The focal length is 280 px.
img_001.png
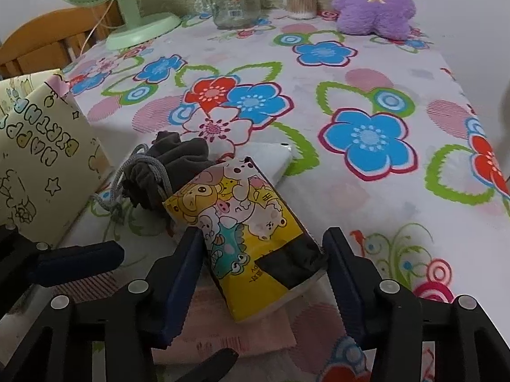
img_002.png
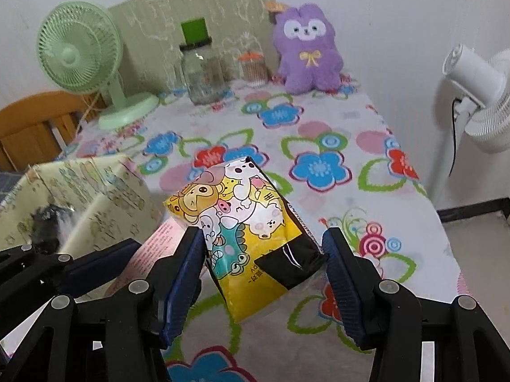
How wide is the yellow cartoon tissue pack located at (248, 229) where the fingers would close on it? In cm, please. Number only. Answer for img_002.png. 4.0
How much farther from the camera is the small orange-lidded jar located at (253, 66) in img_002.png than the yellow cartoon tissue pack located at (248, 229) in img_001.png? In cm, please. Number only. 47.4
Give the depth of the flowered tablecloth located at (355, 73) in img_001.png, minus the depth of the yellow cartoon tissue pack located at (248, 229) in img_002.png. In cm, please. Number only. 16.8
